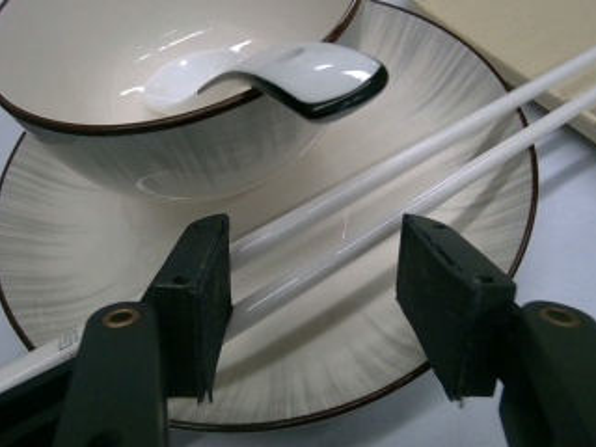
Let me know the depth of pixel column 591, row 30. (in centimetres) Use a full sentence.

From the viewpoint of this photo, pixel column 591, row 30 is 19.1 cm away.

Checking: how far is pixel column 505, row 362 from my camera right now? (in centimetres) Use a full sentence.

The distance between the lens and pixel column 505, row 362 is 7.0 cm.

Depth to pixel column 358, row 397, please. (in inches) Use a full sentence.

In this image, the depth of pixel column 358, row 397 is roughly 3.7 in.

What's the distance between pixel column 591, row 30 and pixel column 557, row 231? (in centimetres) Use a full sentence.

The real-world distance between pixel column 591, row 30 and pixel column 557, row 231 is approximately 11.1 cm.

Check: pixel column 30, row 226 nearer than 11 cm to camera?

no

